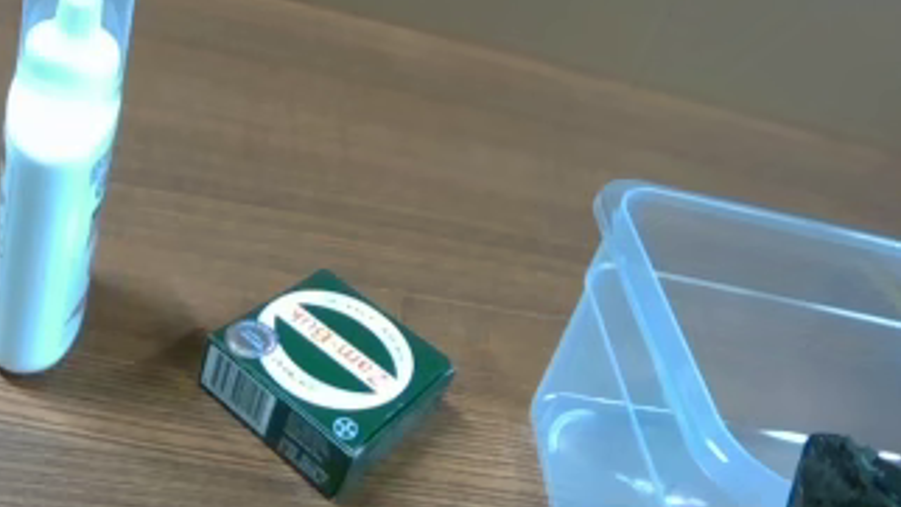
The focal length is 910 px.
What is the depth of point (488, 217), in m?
0.455
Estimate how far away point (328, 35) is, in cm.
58.0
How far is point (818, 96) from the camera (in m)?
0.663
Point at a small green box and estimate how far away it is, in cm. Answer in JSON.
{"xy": [323, 376], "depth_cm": 29.7}
